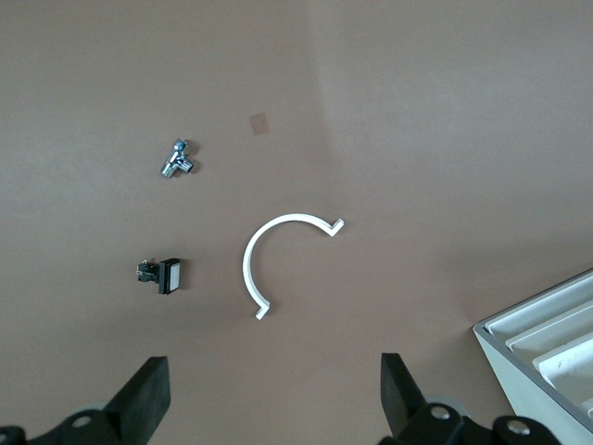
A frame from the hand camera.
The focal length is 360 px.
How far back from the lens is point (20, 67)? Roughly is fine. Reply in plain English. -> The distance between the lens and point (20, 67) is 524 millimetres.
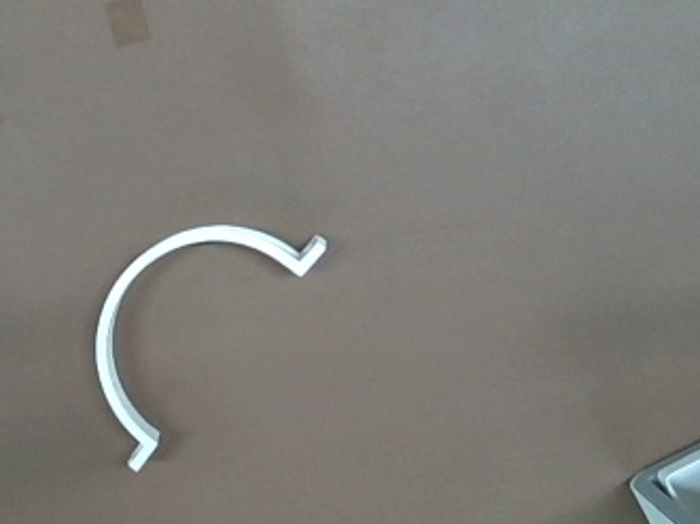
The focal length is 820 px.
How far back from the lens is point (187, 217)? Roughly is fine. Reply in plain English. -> The distance between the lens and point (187, 217) is 535 millimetres.
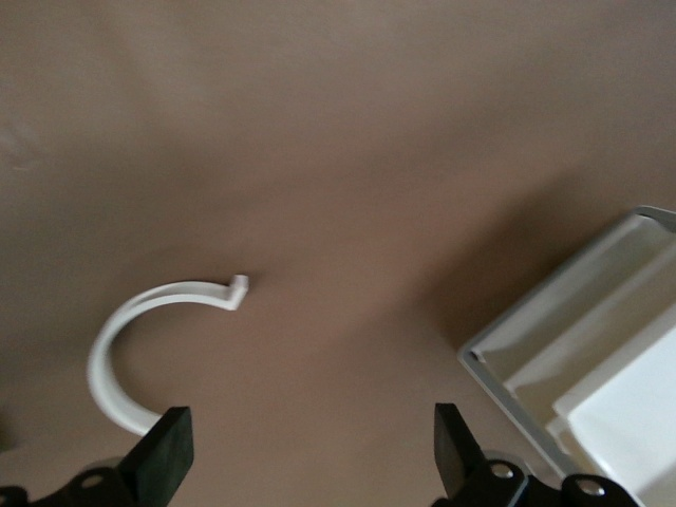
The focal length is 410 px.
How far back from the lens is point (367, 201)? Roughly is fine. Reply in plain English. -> The distance between the lens and point (367, 201) is 387 millimetres.
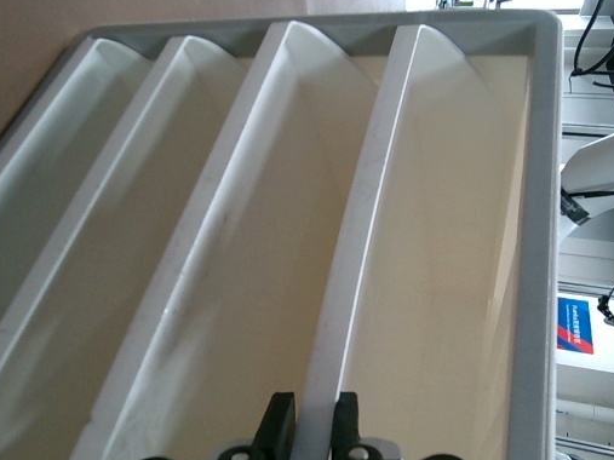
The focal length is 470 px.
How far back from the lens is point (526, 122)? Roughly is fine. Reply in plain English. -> The distance between the lens and point (526, 122) is 197 millimetres.
